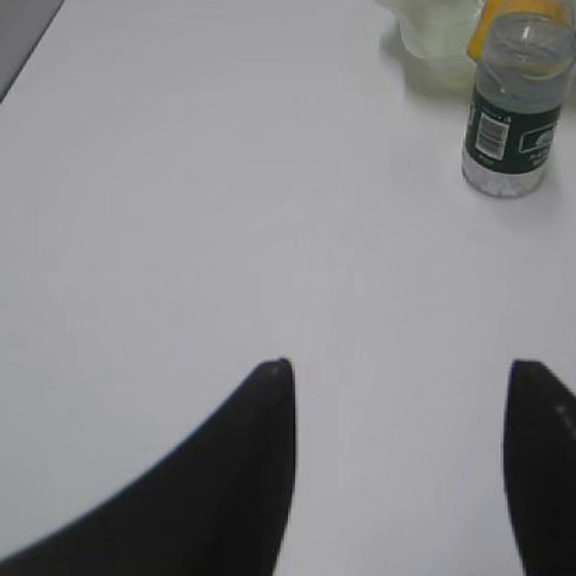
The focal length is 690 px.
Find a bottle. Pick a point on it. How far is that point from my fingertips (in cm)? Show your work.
Where the fingertips would meet: pixel (398, 429), depth ≈ 12.0 cm
Bottle: pixel (527, 60), depth ≈ 40.1 cm
Forward = object depth − fingertip depth = 40.1 − 12.0 = 28.1 cm
Right of the fingertips ≈ 8.1 cm
Down from the fingertips ≈ -13.2 cm
Total distance = √(forward² + right² + down²) = √(28.1² + 8.1² + (-13.2)²) = 32.1 cm
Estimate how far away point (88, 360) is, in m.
0.385
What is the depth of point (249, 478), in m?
0.089
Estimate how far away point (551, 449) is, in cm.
9.0
